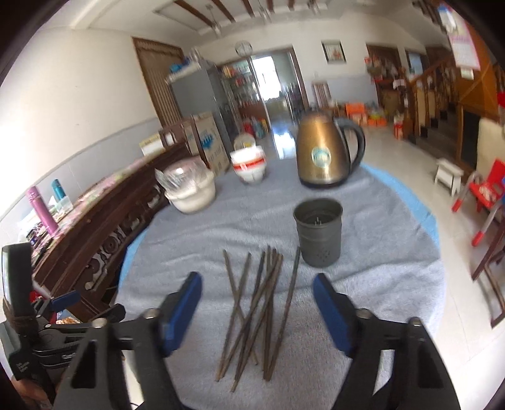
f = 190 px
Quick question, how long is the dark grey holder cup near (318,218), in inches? 4.5 in
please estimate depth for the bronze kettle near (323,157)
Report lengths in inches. 18.0 in
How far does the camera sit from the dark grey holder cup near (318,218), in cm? 31.2 cm
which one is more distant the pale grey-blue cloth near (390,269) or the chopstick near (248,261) the chopstick
